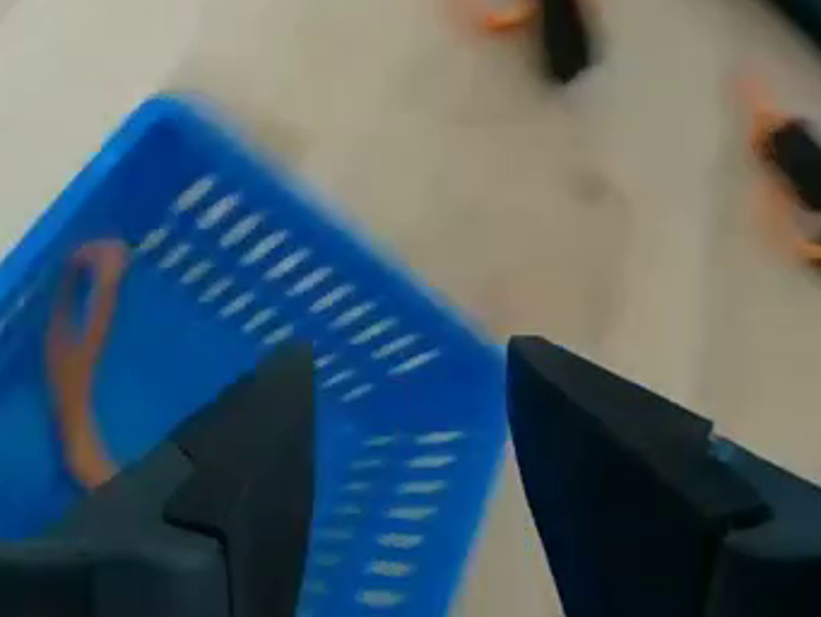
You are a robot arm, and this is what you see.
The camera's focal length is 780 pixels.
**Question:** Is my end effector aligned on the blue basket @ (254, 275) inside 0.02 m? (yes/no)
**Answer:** no

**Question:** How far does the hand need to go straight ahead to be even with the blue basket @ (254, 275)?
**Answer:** about 0.086 m

